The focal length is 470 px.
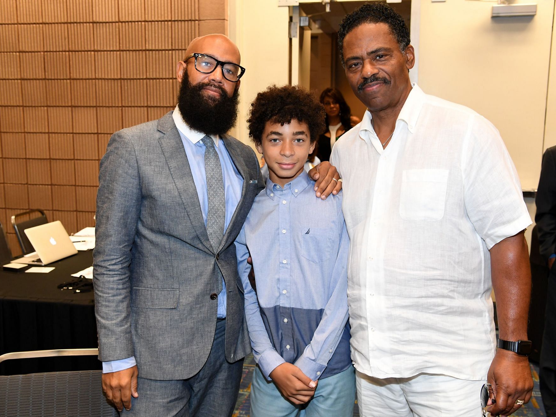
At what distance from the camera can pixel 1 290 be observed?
9.00 ft

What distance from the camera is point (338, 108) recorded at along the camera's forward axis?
5001 mm

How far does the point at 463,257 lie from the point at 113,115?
460 centimetres

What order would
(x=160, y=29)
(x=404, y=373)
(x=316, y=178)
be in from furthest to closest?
(x=160, y=29) → (x=316, y=178) → (x=404, y=373)

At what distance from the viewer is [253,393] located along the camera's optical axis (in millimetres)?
1745

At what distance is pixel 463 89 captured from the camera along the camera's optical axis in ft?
14.7

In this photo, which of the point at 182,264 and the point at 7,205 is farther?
the point at 7,205

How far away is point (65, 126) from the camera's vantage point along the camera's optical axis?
531 cm

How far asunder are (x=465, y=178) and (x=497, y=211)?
0.13 metres

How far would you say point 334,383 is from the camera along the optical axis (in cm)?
165

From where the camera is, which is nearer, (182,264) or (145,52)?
(182,264)

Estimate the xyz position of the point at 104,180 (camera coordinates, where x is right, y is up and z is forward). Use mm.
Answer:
(-560, 89, 1524)

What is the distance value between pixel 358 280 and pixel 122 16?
14.7 feet

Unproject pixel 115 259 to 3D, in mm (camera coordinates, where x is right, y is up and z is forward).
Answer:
(-526, -165, 1524)

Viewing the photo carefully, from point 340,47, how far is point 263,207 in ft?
2.09

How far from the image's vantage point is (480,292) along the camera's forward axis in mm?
1460

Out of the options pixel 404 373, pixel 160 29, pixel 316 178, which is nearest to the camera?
pixel 404 373

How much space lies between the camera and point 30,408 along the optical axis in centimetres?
146

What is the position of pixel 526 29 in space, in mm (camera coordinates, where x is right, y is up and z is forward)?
(2274, 1637, 4309)

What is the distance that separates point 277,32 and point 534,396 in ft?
12.5

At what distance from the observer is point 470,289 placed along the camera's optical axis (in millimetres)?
1440

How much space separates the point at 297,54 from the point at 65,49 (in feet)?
8.31
